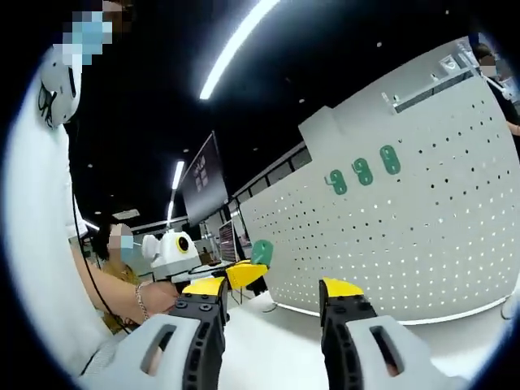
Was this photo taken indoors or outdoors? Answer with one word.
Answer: Indoors
Does a 40 millimeters opening suffice to grasp the object near (261, 251) across its width?
Answer: Yes.
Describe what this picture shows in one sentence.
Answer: A wide-angle view past a two-fingered gripper shows a white board full of holes with green objects on it, a white surface below, a person's arm on the left, and a dark ceiling with bright strip lights.
What depth does the camera see the object near (261, 251) at, in mm?
Answer: I'd say 202 millimeters.
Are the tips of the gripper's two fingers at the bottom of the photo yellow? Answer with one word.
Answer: Yes
